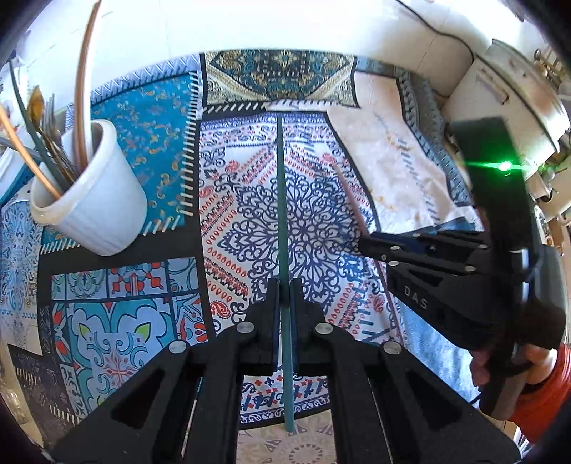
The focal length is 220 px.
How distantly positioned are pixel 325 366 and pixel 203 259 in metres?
0.14

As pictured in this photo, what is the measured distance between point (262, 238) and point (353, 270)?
84mm

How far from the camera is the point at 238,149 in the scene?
222 mm

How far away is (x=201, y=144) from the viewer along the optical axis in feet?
0.71

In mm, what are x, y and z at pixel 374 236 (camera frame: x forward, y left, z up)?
(186, -79, -6)

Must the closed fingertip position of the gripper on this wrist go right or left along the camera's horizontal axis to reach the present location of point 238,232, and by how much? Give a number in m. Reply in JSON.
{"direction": "left", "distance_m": 0.040}

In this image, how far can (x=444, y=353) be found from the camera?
163 mm

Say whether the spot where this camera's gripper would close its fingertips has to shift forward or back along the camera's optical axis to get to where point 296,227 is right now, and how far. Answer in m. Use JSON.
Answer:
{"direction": "forward", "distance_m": 0.064}

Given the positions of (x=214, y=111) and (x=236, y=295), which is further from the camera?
(x=214, y=111)

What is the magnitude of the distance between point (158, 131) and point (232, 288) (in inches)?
8.25

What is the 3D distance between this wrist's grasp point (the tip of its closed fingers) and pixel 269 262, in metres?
0.05

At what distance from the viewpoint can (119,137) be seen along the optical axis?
20.7cm

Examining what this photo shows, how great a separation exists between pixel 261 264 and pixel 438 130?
15.38 inches

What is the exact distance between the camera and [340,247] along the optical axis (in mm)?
191

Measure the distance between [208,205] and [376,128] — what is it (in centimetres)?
25.4

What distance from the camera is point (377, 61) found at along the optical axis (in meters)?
0.27

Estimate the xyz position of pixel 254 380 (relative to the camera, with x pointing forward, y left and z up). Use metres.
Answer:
(0.138, 0.024, -0.115)

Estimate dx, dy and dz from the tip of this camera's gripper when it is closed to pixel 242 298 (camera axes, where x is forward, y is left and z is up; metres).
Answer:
(0.033, 0.034, -0.019)

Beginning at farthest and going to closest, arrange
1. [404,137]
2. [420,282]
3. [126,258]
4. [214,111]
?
[404,137] > [214,111] > [126,258] > [420,282]

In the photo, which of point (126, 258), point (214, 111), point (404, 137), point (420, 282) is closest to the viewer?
point (420, 282)

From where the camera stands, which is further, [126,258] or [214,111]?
[214,111]

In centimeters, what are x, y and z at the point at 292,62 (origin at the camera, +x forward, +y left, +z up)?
(25.6, -0.9, 24.6)

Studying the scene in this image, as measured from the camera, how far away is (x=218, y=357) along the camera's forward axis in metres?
0.06

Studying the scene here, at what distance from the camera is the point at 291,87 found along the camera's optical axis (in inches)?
11.27

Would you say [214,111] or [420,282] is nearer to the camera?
[420,282]

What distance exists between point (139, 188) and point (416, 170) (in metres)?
0.33

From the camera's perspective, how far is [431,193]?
0.806 ft
